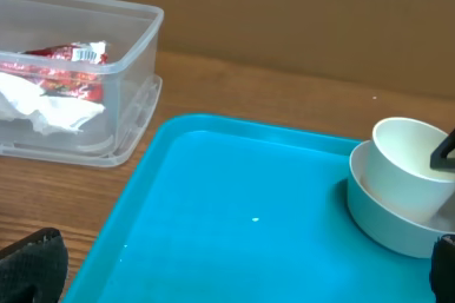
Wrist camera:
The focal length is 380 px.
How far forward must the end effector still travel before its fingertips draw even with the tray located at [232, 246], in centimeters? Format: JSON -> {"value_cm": 15.2}
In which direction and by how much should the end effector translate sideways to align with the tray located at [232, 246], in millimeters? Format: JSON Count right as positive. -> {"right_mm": -14}
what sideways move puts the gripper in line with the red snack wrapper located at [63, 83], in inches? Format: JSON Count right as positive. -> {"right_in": -6.2}
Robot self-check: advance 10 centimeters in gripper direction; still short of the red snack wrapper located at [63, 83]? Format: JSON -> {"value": true}
